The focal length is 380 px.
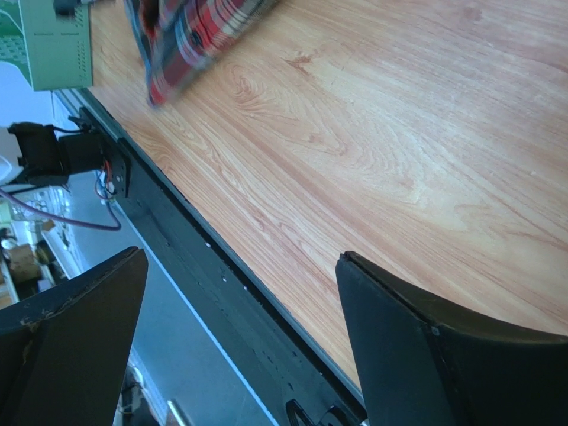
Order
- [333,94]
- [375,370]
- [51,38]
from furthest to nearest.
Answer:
[51,38] > [333,94] > [375,370]

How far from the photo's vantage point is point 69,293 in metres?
0.090

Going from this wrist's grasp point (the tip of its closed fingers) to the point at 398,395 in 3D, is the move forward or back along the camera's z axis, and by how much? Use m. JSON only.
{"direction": "back", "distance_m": 0.055}

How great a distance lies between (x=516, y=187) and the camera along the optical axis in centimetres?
19.4

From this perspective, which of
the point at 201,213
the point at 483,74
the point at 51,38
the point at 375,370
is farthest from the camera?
the point at 51,38

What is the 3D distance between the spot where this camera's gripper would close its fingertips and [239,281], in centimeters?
26.1

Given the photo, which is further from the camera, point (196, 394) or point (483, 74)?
point (196, 394)

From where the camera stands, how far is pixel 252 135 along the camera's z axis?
0.326m

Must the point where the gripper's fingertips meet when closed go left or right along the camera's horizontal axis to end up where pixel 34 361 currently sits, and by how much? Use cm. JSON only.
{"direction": "left", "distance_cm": 3.0}

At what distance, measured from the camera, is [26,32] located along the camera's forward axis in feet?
1.576

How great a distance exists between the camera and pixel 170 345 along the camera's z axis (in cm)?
61.0

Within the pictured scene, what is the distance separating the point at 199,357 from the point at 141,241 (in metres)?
0.200

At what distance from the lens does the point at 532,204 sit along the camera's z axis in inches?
7.52

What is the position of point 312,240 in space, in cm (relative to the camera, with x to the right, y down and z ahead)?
(2.2, 2.2, 30.6)

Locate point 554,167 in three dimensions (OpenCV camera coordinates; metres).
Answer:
(0.118, -0.020, 0.181)

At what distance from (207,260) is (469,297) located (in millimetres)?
290

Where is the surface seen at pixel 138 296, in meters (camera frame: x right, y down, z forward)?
(-0.054, 0.031, 0.135)

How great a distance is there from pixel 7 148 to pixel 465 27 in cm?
52.6

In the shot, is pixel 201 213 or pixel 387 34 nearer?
pixel 387 34

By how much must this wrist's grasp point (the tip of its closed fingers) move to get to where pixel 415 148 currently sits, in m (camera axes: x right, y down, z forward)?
(0.091, -0.053, 0.076)

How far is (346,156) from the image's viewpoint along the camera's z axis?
0.856 feet

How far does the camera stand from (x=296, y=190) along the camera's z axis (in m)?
0.304

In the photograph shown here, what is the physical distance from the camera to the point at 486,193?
0.204 m

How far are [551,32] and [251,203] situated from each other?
0.786ft

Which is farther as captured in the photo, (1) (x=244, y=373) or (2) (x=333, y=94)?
(1) (x=244, y=373)

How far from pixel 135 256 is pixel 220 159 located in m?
0.250

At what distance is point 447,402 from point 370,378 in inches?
1.72
